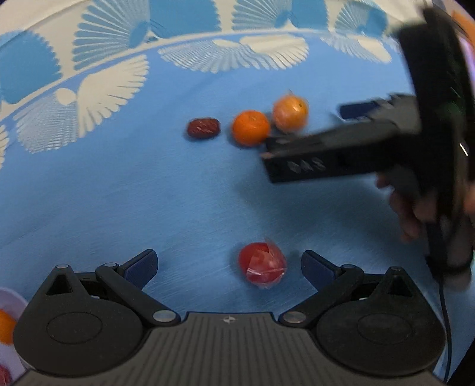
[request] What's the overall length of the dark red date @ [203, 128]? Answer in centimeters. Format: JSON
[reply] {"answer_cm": 3.4}
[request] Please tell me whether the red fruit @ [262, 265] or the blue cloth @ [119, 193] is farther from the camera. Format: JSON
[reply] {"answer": "blue cloth"}
